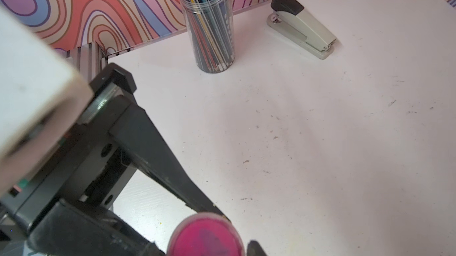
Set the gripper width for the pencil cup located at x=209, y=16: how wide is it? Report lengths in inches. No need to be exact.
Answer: Around 3 inches across.
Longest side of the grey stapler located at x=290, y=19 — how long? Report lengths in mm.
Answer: Maybe 145 millimetres.
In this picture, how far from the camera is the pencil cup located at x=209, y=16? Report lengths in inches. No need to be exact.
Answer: About 14 inches.
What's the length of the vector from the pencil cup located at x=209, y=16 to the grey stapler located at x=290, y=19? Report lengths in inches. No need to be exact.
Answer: ~7 inches
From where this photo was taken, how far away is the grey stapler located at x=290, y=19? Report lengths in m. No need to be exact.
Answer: It's roughly 0.44 metres from the lens.
